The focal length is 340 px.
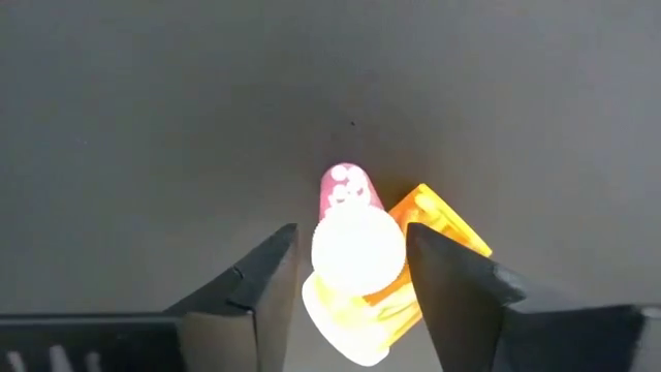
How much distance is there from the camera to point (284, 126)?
14.8 centimetres

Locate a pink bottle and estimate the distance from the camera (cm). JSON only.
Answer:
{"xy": [344, 188], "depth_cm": 12.8}

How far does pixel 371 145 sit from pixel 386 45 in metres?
0.04

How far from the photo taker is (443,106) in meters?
0.15

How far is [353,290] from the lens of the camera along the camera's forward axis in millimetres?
89

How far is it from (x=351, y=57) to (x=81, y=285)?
0.571 ft

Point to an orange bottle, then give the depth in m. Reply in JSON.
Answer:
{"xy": [398, 313], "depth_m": 0.135}

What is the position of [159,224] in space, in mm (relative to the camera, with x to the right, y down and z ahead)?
(-81, 20, 161)

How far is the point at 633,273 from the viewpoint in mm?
171

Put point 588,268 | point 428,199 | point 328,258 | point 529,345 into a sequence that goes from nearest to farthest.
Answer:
point 529,345 → point 328,258 → point 428,199 → point 588,268

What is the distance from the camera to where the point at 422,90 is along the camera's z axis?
5.68 inches

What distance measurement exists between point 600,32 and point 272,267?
0.16m

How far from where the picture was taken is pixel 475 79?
0.14 meters

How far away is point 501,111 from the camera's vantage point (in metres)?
0.15

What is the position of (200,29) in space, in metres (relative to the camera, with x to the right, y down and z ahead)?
(-0.052, -0.063, 0.137)

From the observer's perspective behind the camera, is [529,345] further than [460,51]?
No

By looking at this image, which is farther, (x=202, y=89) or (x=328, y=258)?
(x=202, y=89)

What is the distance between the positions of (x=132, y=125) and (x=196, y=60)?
0.04 meters

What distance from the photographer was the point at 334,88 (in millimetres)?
144
